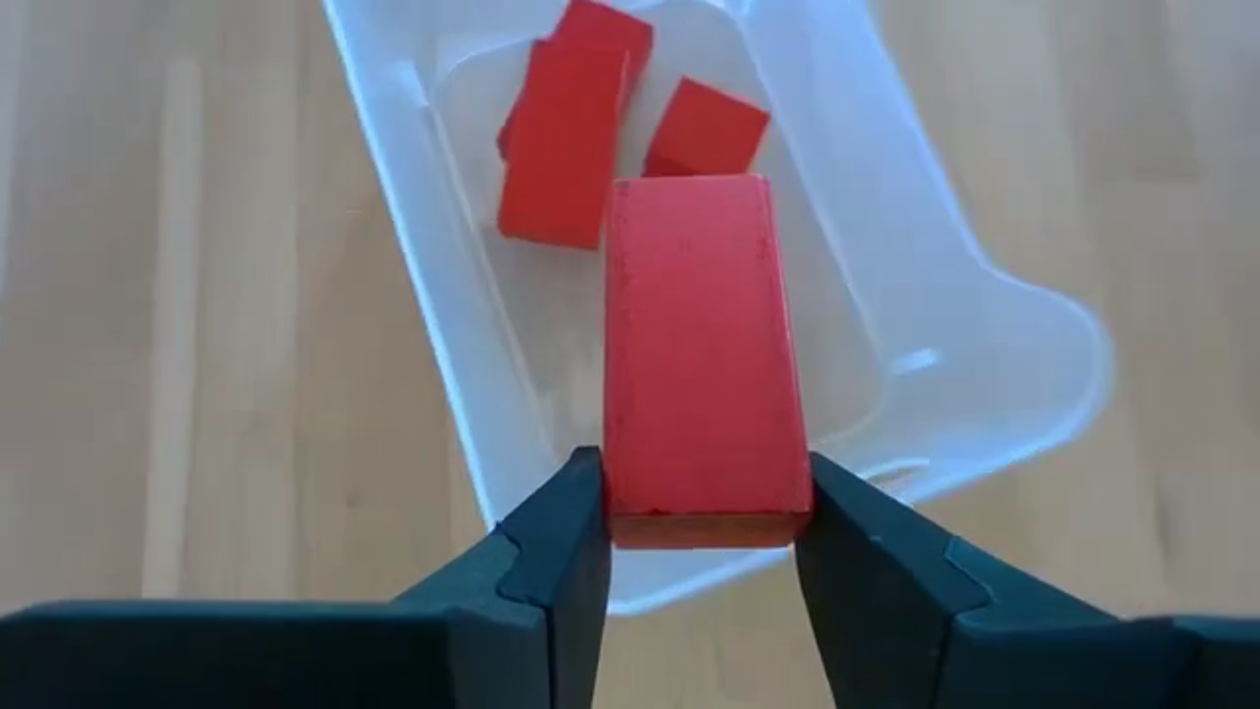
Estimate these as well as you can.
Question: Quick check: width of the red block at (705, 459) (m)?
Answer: Roughly 0.029 meters.

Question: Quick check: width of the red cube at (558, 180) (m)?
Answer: Roughly 0.030 meters.

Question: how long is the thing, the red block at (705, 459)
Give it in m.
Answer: Roughly 0.062 meters.

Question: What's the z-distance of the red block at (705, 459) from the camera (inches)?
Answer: Roughly 3.6 inches.

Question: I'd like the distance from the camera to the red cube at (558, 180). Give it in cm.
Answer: Roughly 19.3 centimeters.

